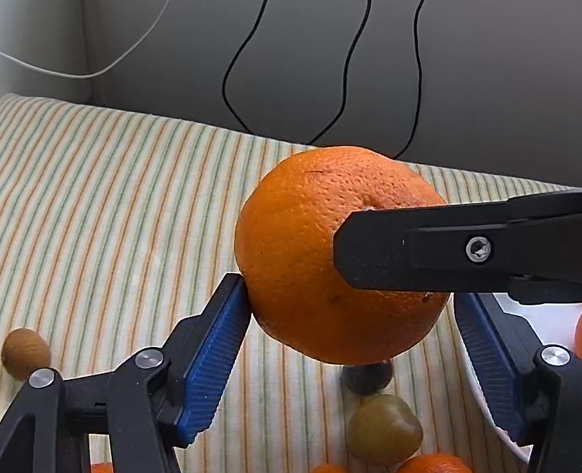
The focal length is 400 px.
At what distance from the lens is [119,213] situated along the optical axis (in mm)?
219

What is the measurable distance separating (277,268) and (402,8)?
32.5cm

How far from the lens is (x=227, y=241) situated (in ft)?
0.724

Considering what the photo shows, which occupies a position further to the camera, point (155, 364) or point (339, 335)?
point (339, 335)

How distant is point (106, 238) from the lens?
20.8 centimetres

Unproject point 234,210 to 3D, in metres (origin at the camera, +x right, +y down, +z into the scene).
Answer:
(-0.034, -0.015, 0.232)

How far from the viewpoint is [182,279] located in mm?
204

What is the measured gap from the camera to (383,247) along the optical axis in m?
0.084

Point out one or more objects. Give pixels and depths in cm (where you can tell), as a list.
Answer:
- large orange (299,258): 10.6 cm
- brown fruit (26,348)
- striped cloth (61,200): 21.6 cm

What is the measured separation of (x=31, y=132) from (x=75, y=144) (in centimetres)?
4.5

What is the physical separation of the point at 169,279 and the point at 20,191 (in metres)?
0.122

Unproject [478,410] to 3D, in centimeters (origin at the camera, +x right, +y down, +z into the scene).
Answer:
(9.4, 9.7, 17.9)

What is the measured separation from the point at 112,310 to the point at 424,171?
229 millimetres

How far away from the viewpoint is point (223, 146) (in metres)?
0.260

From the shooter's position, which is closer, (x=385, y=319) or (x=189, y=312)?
(x=385, y=319)

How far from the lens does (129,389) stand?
2.83 inches

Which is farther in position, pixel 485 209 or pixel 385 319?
pixel 385 319

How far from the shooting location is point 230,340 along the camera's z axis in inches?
4.07
